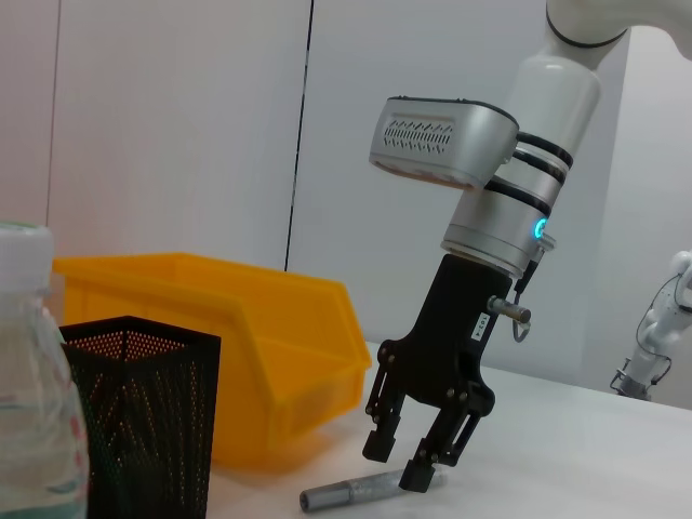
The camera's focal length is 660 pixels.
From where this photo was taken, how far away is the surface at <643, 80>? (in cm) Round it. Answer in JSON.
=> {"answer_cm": 220}
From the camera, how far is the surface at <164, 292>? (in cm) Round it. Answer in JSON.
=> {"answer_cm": 45}
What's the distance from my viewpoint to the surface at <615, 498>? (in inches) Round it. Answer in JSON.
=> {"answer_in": 18}
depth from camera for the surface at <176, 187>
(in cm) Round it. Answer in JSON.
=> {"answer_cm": 69}
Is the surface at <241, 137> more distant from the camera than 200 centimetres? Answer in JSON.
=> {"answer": false}
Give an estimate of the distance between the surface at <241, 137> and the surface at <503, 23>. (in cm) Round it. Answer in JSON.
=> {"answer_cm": 34}
